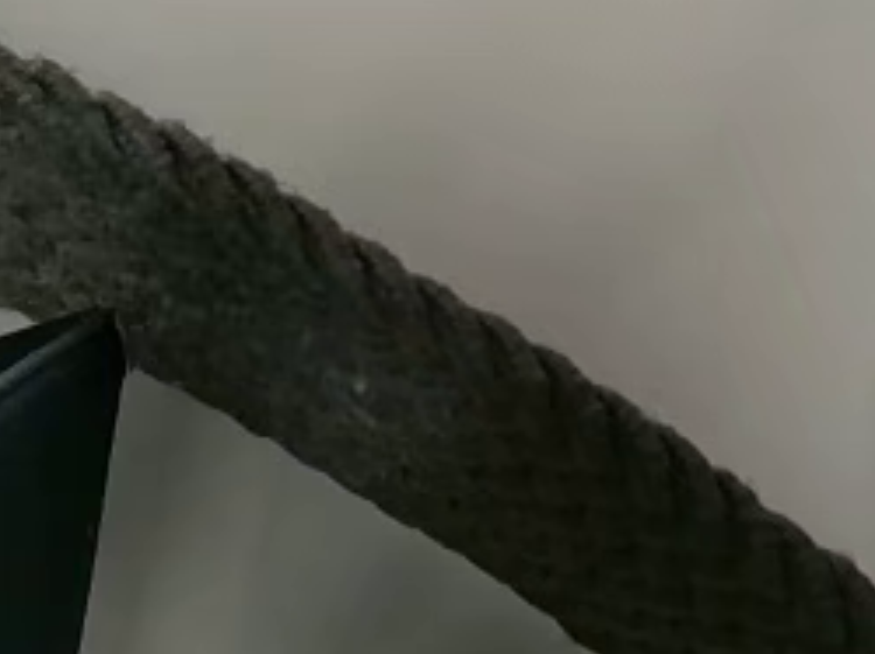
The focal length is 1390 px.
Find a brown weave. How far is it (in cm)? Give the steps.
Location: (40, 197)
Edge pixels: (474, 562), (583, 375)
Span in the image = sqrt((583 - 474)^2 + (562 - 375)^2) = 216 px
Physical span ≈ 1.5 cm
Distance = focal length * physical span / span in the image = 1390 * 1.5 / 216 = 9.7 cm
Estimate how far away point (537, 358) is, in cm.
9.1
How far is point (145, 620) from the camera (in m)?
0.102
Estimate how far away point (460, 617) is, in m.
0.107
